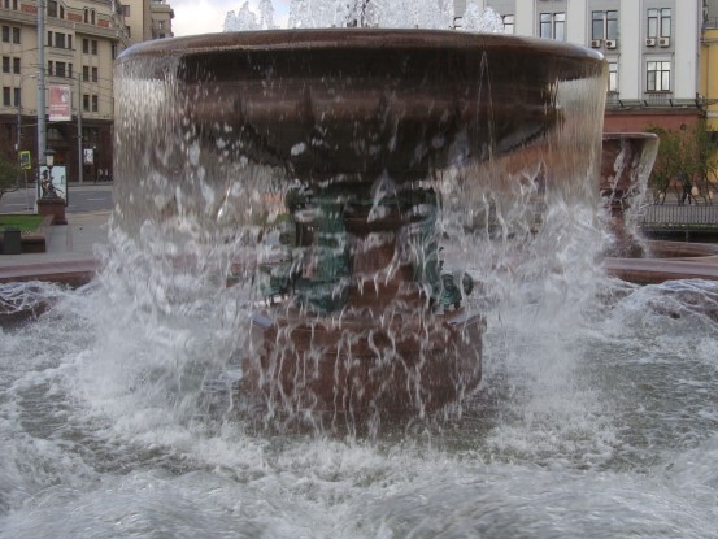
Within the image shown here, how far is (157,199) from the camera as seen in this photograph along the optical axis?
18.3 ft

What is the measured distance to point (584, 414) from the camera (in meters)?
5.01

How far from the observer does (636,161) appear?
43.9 feet

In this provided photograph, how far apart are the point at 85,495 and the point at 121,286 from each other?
3.40m

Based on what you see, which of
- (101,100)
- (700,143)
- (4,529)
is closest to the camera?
(4,529)

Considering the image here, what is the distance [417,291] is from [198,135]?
1412mm

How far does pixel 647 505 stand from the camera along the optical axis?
3339 mm

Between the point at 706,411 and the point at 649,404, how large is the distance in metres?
0.29

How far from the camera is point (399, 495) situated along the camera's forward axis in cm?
369

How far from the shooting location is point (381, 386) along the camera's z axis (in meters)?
4.99

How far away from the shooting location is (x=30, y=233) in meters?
18.0

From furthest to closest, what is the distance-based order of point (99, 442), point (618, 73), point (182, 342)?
point (618, 73)
point (182, 342)
point (99, 442)

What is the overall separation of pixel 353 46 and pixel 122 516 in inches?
84.6

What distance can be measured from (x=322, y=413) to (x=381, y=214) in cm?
109

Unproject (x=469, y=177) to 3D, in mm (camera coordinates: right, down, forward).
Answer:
(637, -532, 5704)

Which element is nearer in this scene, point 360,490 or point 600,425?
point 360,490

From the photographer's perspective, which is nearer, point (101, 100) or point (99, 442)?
point (99, 442)

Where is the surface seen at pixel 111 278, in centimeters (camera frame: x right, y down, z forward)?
(-175, 6, 710)

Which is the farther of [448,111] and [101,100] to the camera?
[101,100]

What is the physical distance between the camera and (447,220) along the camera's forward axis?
19.0 ft

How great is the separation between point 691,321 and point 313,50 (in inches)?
163

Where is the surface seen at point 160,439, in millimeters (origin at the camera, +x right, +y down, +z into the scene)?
(-935, 802, 4724)

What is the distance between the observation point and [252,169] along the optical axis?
18.1ft
